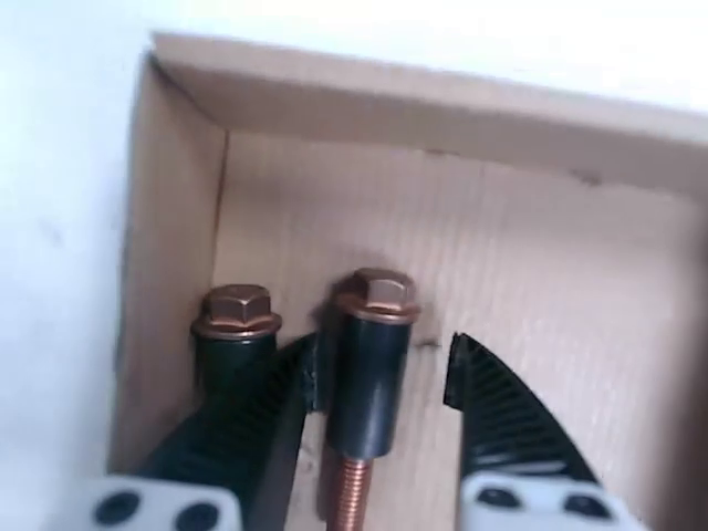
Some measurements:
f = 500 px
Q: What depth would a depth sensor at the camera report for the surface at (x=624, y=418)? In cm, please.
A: about 13.5 cm
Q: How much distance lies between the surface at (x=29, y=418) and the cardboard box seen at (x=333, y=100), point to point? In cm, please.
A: about 11.6 cm
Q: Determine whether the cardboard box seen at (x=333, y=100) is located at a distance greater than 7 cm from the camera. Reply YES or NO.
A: YES
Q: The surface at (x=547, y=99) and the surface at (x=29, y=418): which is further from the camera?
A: the surface at (x=29, y=418)
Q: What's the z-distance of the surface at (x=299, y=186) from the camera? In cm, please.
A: about 12.1 cm
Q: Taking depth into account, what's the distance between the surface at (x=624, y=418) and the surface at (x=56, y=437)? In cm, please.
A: about 15.1 cm
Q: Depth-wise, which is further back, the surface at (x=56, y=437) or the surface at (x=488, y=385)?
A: the surface at (x=56, y=437)
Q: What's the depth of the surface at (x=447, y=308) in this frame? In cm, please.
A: about 12.7 cm
